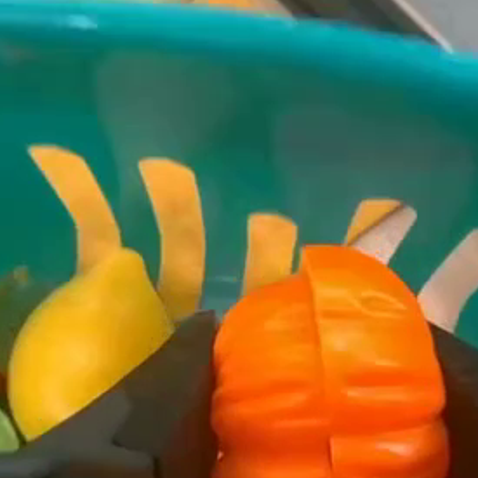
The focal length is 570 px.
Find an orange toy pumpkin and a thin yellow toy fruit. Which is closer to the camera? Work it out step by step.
Orange toy pumpkin: pixel (327, 391), depth: about 7.5 cm
Thin yellow toy fruit: pixel (96, 329), depth: about 14.0 cm
Depths: 7.5 < 14.0
Closer: orange toy pumpkin
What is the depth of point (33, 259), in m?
0.157
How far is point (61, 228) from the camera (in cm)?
15.4
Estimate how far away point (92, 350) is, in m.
0.138
